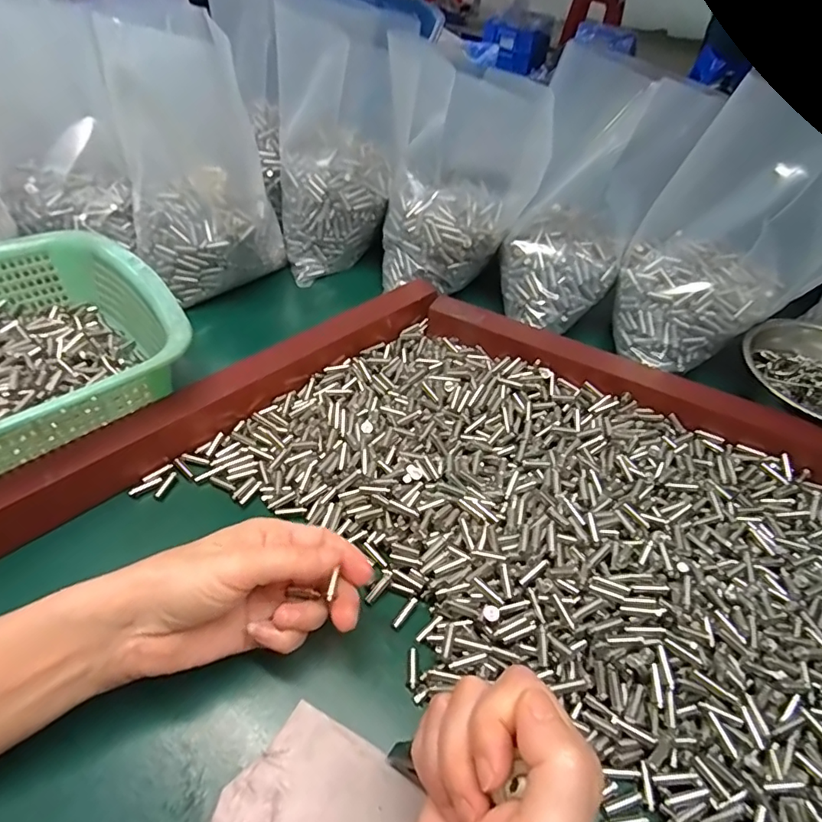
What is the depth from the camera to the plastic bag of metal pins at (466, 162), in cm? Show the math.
Edges: (402, 33), (394, 289)
Physical size across the line of sight ≈ 23.8 cm
Apparent size = √((402 - 394)² + (289 - 33)²) = 256 px
Focal length ≈ 520 px
Depth = focal length × physical size / apparent size = 520 × 23.8 / 256 = 48.3 cm
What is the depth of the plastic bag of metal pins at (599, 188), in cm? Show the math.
Edges: (648, 64), (538, 328)
Physical size across the line of sight ≈ 24.6 cm
Apparent size = √((648 - 538)² + (328 - 64)²) = 286 px
Depth = focal length × physical size / apparent size = 520 × 24.6 / 286 = 44.7 cm
